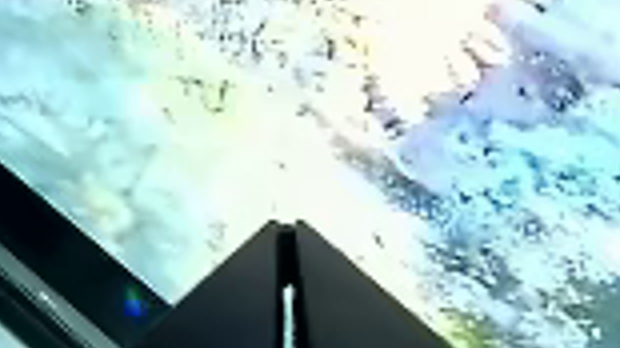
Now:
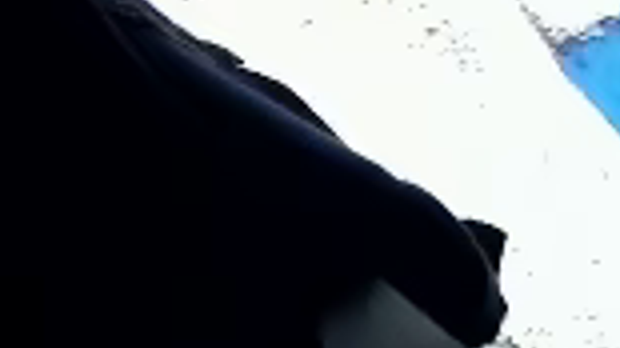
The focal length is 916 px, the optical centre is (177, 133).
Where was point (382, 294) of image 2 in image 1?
on the gripper
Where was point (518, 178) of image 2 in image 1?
out of view
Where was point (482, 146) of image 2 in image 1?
out of view
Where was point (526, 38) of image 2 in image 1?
out of view
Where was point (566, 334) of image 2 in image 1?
out of view
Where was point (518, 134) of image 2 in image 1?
out of view
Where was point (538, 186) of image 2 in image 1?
out of view
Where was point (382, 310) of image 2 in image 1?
on the gripper
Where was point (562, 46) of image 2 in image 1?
out of view
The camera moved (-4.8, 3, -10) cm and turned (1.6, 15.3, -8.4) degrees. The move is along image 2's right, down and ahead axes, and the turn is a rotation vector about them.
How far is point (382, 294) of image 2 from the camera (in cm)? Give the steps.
Same point in image 1: it moves with the camera, so can't triangulate
Estimated depth ≈ 13.1 cm
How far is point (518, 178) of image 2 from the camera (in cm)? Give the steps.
Same point in image 1: out of view, so can't triangulate
Estimated depth ≈ 46.6 cm
